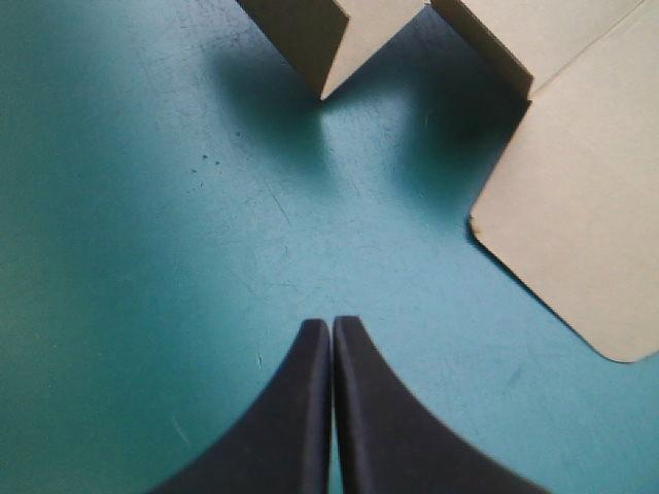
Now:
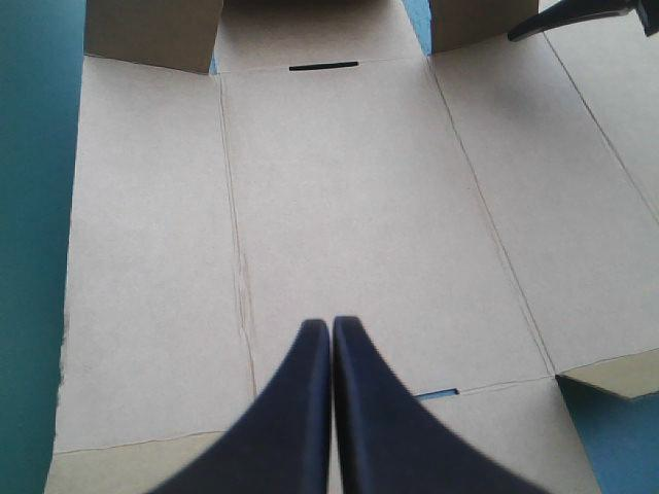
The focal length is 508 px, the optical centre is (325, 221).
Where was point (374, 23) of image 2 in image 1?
out of view
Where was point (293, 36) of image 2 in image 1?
out of view
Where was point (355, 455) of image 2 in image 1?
on the gripper
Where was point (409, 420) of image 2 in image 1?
on the gripper
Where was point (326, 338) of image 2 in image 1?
on the gripper
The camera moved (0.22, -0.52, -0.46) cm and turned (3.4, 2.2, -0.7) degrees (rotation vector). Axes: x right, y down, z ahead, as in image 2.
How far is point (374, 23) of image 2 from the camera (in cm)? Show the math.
In image 1: out of view, so can't triangulate
Estimated depth ≈ 47.3 cm
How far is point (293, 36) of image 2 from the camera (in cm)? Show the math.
In image 1: out of view, so can't triangulate
Estimated depth ≈ 45.4 cm
